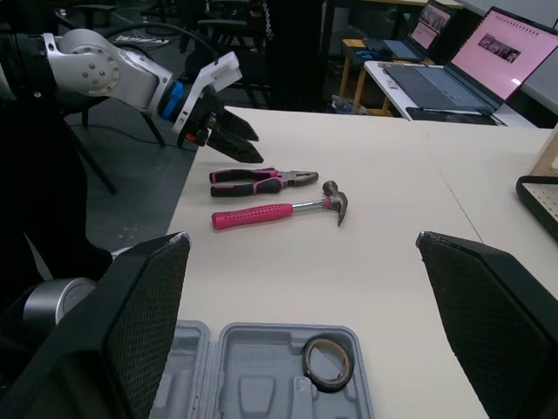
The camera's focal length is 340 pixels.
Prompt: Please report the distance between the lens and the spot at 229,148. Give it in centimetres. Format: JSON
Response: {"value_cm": 44.1}

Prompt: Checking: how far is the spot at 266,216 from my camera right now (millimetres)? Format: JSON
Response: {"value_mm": 423}

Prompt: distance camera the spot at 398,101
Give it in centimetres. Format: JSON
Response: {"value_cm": 101.6}

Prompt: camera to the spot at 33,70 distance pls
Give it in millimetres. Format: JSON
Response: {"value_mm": 329}

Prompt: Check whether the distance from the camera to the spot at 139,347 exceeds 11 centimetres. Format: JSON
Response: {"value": false}

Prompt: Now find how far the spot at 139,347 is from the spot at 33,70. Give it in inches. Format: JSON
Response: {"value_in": 14.7}

